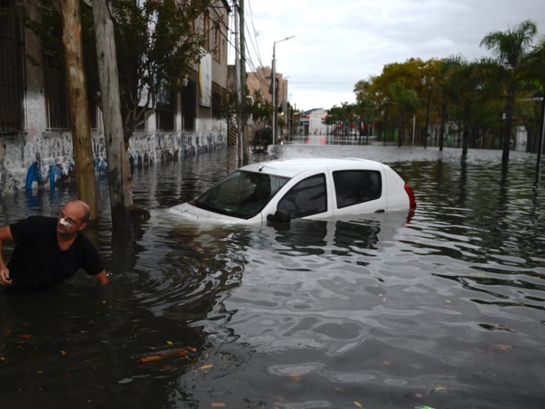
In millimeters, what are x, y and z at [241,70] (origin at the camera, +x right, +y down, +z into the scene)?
(-1441, -6237, 26213)

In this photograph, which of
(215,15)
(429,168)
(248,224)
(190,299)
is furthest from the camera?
(215,15)

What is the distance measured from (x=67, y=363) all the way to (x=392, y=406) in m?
2.11

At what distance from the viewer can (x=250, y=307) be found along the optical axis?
16.5 feet

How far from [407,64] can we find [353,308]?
76.4 metres

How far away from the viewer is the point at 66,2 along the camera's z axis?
310 inches

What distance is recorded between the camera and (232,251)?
6885 millimetres

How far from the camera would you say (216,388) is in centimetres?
346

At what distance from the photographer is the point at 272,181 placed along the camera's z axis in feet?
25.9

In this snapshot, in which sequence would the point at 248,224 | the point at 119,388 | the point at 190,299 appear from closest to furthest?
the point at 119,388 < the point at 190,299 < the point at 248,224

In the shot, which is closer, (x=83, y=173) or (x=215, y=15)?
(x=83, y=173)

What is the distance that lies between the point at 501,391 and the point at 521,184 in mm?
15377

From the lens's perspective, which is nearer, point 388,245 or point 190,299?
point 190,299

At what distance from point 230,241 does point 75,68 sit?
11.4 ft

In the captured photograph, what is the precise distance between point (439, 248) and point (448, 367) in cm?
397

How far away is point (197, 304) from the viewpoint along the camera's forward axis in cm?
504

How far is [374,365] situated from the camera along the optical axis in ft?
12.9

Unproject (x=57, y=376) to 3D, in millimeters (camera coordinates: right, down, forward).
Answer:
(-1371, 1098, 3506)

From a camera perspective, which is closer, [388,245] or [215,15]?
[388,245]

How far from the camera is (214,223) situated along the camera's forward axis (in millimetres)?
7543

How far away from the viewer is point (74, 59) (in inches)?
317

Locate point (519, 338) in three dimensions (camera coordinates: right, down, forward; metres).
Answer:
(1.92, 1.04, 4.52)

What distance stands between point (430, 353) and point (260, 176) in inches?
173
